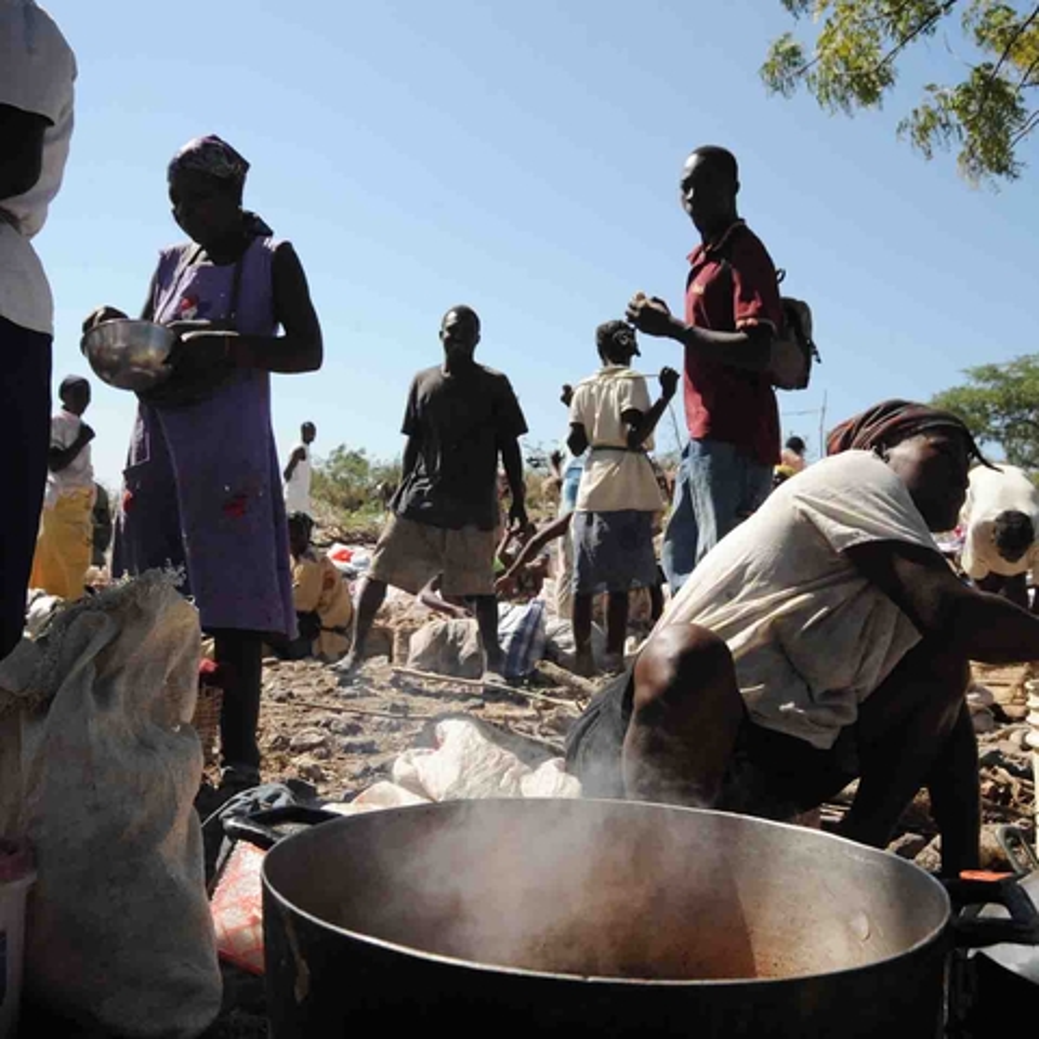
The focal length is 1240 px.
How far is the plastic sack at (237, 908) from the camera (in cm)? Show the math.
Opposite edges: (238, 842), (236, 967)
Real span ~ 23.7 cm
Span in the image = sqrt((238 - 236)**2 + (967 - 842)**2) = 125 px
Distance from the camera = focal length * real span / span in the image = 1240 * 23.7 / 125 = 235.1 cm
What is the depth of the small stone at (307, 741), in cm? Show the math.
Opposite edges: (289, 741), (330, 737)
Real span ~ 14.6 cm
Span in the image = sqrt((330 - 289)**2 + (741 - 737)**2) = 41 px
Distance from the camera = focal length * real span / span in the image = 1240 * 14.6 / 41 = 441.6 cm
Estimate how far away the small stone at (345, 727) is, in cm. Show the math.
Opposite edges: (328, 727), (363, 728)
Real span ~ 13.0 cm
Span in the image = sqrt((363 - 328)**2 + (728 - 727)**2) = 35 px
Distance from the camera = focal length * real span / span in the image = 1240 * 13.0 / 35 = 460.6 cm
